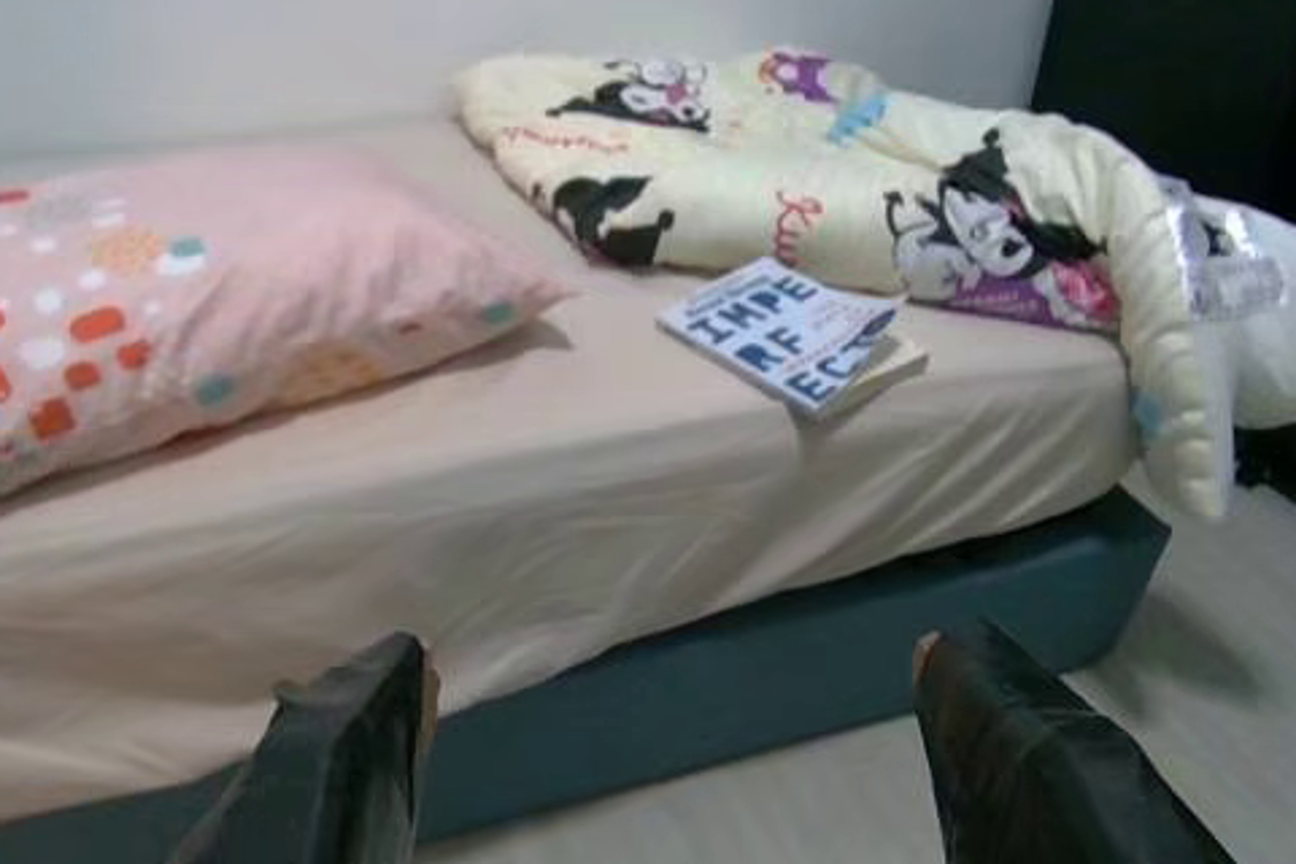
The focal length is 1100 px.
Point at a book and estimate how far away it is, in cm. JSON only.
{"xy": [816, 344], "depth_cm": 94.5}
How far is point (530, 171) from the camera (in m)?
1.24
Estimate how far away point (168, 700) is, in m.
0.85
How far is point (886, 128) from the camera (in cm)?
115.7
